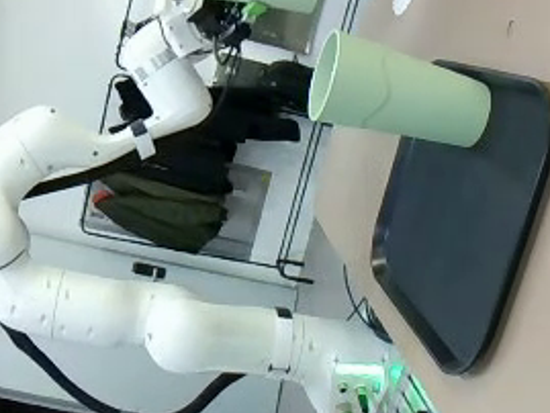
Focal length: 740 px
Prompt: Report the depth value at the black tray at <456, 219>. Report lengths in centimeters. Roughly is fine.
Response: 70

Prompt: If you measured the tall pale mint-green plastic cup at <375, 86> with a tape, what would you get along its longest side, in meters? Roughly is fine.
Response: 0.17

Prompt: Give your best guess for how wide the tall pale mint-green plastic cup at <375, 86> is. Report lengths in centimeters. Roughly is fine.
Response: 7

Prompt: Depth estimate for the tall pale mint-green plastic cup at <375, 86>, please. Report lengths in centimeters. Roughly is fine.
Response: 64

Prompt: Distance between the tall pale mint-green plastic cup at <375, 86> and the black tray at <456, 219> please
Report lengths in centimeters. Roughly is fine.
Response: 16

